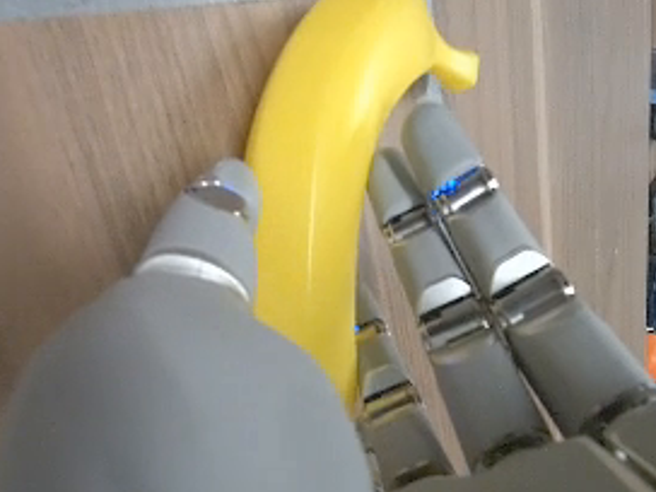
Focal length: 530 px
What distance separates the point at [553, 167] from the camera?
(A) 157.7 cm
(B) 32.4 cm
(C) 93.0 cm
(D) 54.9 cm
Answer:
B
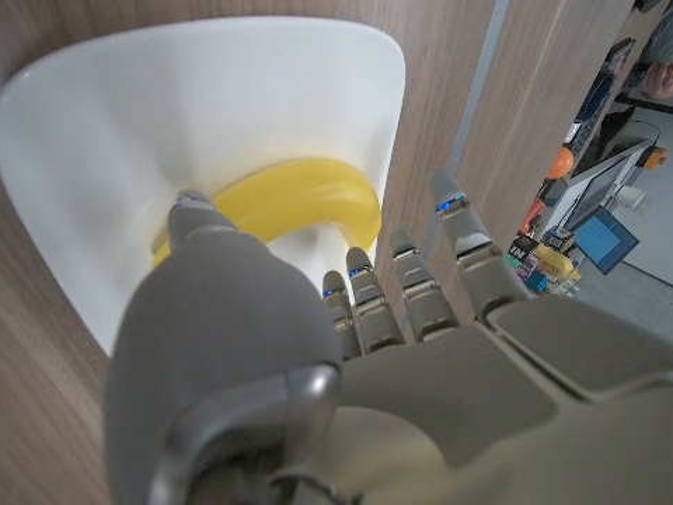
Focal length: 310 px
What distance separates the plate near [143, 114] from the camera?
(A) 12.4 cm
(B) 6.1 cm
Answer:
A
